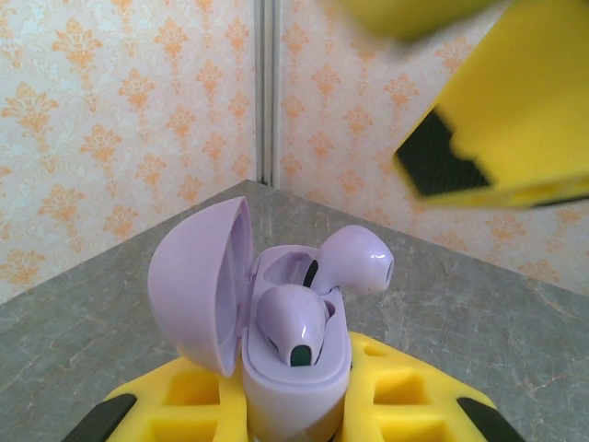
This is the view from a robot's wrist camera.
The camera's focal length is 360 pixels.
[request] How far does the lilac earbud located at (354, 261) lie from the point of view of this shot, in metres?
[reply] About 0.075 m.
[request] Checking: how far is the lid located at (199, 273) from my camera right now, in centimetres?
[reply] About 5.9 cm.
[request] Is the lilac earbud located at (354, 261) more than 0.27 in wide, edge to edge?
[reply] Yep.
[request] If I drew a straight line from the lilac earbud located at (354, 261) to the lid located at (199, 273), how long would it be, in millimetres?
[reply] About 32 mm.
